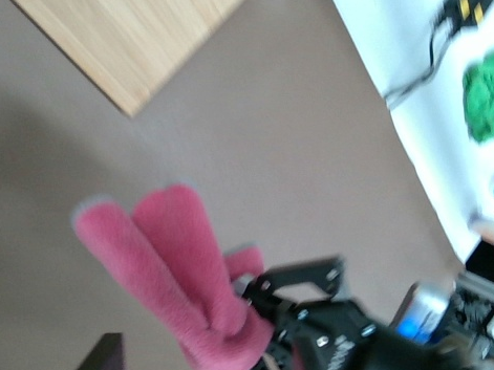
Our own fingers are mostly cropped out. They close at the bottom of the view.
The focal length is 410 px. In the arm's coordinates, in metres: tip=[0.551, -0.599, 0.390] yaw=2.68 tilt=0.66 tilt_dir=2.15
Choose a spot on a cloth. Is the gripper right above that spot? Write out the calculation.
Cloth: pixel (176, 274)
Spot straight below the gripper: (152, 301)
Gap right in the image ≈ 0.019 m
Gap up in the image ≈ 0.004 m
Image right, in the arm's axes = (cos(yaw), sin(yaw)) = (cos(2.68), sin(2.68)) = (-0.895, 0.445)
Image up, in the arm's axes = (-sin(yaw), cos(yaw)) = (-0.445, -0.895)
Move = gap right × image right + gap up × image up = 0.019 × (-0.895, 0.445) + 0.004 × (-0.445, -0.895) = (-0.019, 0.005) m
Target = tip + move = (0.551, -0.599) + (-0.019, 0.005) = (0.532, -0.594) m
Distance to move = √((-0.019)² + 0.005²) = 0.01965 m
Lined up (within 0.02 m)? 0.01965 < 0.02, so yes
